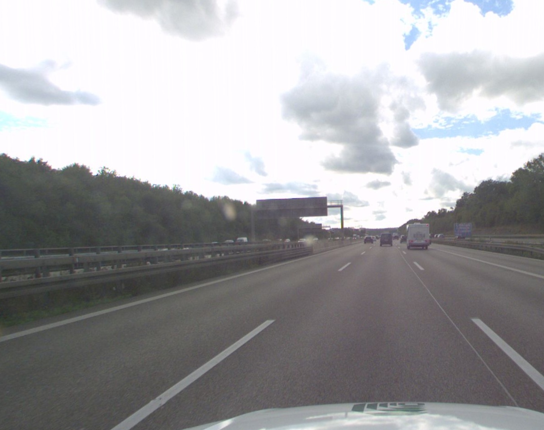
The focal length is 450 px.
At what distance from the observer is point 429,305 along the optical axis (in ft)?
29.9

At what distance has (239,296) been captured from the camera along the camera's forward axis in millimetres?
11972

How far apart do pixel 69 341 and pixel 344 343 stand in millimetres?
4287

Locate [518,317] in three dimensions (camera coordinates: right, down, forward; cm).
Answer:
(454, 187, 737)

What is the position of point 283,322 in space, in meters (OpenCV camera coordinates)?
(0.26, 1.89, 8.07)

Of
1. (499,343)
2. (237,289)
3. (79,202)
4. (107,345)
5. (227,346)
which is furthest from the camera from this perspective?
(79,202)

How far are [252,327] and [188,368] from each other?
242 cm

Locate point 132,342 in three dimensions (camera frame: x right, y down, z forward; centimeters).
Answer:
(-197, 189, 729)

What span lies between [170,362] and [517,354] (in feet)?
14.1

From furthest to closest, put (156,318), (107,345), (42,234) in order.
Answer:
(42,234) > (156,318) > (107,345)

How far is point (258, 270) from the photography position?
21658mm

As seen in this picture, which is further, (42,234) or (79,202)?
(79,202)

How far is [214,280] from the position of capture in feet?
55.8

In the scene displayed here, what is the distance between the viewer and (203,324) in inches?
332

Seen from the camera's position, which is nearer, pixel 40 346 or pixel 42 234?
pixel 40 346

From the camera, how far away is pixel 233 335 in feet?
23.8

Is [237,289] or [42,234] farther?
[42,234]

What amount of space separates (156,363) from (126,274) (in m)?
8.18

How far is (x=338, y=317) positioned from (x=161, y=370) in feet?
12.2

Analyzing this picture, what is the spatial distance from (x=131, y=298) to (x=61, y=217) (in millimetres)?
73211

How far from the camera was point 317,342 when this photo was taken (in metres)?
6.39

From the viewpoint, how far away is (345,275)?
17.4 m

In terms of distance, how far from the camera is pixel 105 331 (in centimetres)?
826
